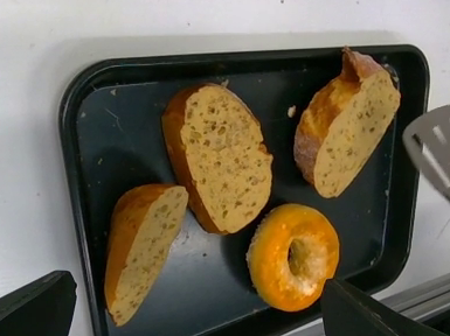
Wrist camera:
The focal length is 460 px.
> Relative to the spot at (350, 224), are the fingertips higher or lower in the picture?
Lower
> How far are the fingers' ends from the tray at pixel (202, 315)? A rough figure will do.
10 inches
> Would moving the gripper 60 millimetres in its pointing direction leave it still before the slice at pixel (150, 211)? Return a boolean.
True
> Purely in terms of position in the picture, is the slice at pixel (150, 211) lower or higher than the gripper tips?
Higher
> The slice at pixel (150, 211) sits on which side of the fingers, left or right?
Left
